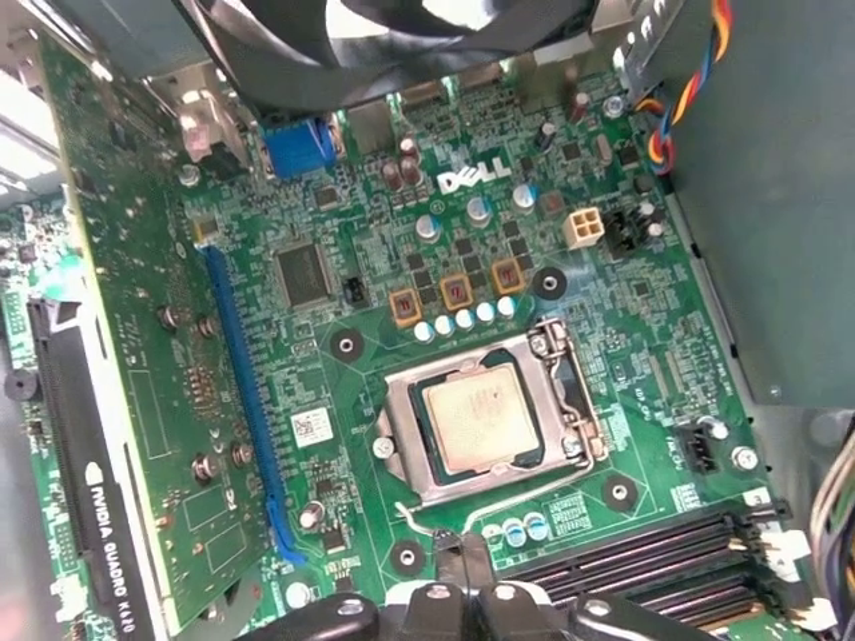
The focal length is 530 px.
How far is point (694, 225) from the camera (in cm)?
19.3
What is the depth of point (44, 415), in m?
0.187
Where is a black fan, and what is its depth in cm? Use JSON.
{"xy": [291, 67], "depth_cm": 13.1}
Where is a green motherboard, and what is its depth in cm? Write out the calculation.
Pixel: (354, 274)
Endpoints: (14, 360), (675, 228)
Size in the image = √((675 − 14)² + (360 − 228)²) = 674 px
Actual size ≈ 24.5 cm
Distance from the camera = focal length × actual size / size in the image = 530 × 24.5 / 674 = 19.3 cm
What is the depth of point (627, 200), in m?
0.191
